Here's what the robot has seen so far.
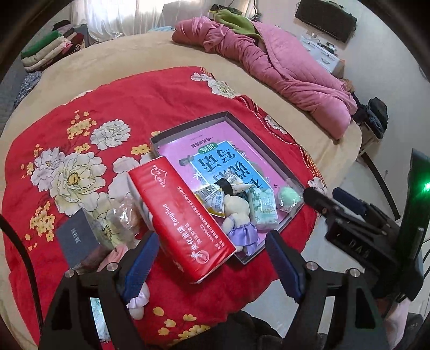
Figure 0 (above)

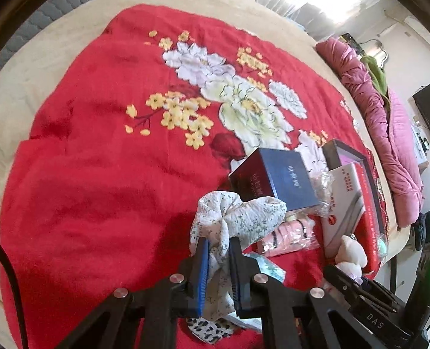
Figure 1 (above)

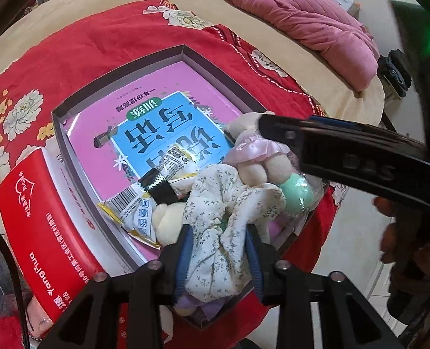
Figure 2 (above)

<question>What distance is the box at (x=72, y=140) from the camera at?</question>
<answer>0.180 m</answer>
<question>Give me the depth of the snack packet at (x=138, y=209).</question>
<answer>0.145 m</answer>
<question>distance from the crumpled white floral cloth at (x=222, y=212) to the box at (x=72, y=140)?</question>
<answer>0.205 m</answer>
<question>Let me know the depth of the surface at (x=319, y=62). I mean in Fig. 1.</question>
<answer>0.756 m</answer>
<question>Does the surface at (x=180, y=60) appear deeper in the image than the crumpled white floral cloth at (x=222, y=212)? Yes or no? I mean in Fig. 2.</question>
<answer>yes</answer>
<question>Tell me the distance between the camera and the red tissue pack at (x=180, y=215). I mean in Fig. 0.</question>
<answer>0.206 m</answer>
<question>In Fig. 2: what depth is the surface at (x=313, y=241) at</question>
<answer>0.211 m</answer>
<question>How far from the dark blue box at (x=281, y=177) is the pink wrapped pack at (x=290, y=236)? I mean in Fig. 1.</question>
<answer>0.088 m</answer>
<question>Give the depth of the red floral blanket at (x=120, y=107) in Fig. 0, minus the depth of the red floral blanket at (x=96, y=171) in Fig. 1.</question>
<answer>0.231 m</answer>
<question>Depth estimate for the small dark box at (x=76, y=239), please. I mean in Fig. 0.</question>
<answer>0.178 m</answer>
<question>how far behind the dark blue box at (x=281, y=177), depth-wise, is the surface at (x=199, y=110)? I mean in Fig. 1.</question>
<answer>0.062 m</answer>
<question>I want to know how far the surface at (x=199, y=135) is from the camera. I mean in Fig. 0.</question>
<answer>0.385 m</answer>
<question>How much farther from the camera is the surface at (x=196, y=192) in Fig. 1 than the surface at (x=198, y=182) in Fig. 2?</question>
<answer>0.055 m</answer>
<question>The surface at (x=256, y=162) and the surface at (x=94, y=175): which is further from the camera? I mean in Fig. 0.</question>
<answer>the surface at (x=256, y=162)</answer>
